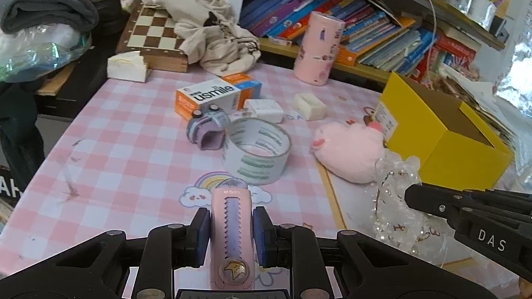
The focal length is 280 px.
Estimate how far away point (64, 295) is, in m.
0.052
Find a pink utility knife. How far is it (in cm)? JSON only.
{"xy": [232, 232], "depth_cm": 13.6}
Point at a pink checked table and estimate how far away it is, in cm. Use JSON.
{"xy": [121, 127], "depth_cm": 37.6}
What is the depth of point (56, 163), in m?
0.298
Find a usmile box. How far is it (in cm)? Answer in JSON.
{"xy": [218, 95], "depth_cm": 41.3}
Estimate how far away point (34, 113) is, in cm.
37.0
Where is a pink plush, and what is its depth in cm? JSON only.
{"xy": [350, 150], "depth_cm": 34.1}
